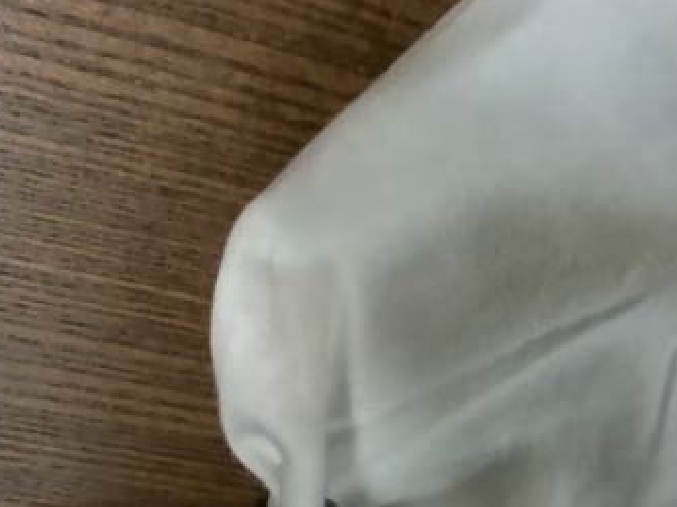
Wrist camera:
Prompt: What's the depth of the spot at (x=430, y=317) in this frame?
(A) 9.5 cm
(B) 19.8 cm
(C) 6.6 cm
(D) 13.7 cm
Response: (A) 9.5 cm

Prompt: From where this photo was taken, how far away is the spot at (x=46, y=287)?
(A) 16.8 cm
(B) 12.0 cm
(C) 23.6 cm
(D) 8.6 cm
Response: (D) 8.6 cm

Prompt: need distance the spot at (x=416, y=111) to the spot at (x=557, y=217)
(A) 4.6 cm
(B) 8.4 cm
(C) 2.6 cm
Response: (C) 2.6 cm

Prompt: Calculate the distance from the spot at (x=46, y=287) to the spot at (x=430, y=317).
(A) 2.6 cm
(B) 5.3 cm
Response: (B) 5.3 cm

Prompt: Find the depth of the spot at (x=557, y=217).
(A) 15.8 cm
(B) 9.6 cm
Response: (B) 9.6 cm

